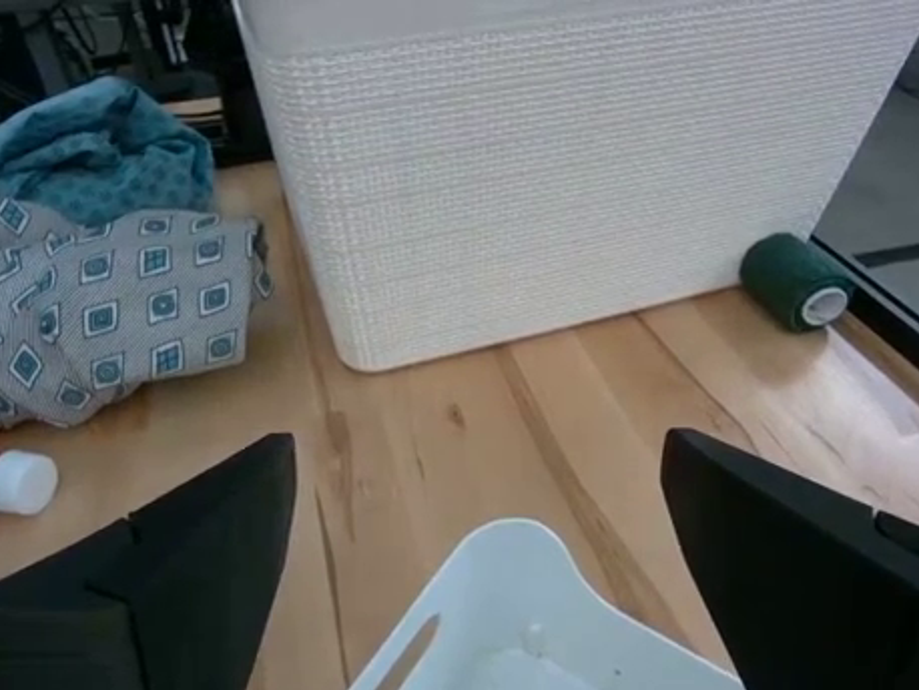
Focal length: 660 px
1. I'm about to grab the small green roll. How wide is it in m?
0.047 m
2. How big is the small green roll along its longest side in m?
0.067 m
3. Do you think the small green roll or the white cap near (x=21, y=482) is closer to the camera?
The white cap
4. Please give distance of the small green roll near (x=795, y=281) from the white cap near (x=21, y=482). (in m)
0.448 m
